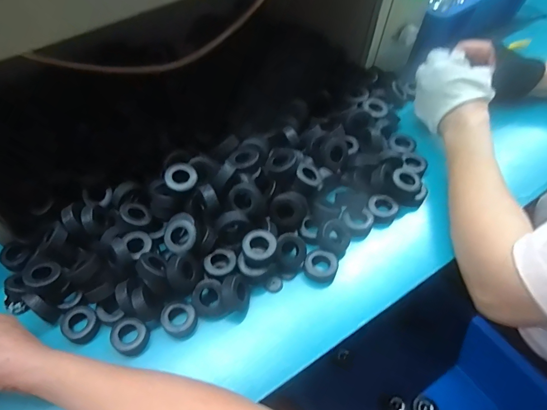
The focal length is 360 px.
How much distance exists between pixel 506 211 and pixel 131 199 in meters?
0.41

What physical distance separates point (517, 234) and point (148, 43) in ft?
2.04

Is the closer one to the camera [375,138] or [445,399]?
[375,138]

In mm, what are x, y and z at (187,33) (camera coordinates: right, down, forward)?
(-163, -312, 688)

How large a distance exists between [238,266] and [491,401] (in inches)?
20.04

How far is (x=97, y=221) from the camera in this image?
38.0 cm

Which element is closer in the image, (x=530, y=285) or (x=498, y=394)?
(x=530, y=285)

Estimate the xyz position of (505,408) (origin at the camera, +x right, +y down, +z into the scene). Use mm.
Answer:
(360, 324, 592)

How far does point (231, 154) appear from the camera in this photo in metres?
0.45

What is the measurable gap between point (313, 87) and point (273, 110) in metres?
0.08

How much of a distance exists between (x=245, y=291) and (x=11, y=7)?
0.32 metres

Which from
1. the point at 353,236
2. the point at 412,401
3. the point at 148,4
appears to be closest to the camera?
the point at 148,4

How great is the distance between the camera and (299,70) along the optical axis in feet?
1.85

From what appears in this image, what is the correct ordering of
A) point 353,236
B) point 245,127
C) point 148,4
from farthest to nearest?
point 245,127 → point 353,236 → point 148,4

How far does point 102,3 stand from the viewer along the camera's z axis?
32.1 centimetres

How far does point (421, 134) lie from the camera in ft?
1.96

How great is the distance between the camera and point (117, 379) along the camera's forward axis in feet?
0.87

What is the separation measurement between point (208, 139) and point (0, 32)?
0.24 metres

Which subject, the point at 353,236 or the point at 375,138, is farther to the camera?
the point at 375,138

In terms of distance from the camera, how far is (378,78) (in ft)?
1.99

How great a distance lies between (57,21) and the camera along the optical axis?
0.30 m

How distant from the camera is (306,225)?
0.45m

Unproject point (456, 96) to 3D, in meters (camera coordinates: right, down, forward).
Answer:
(0.228, -0.135, 0.516)
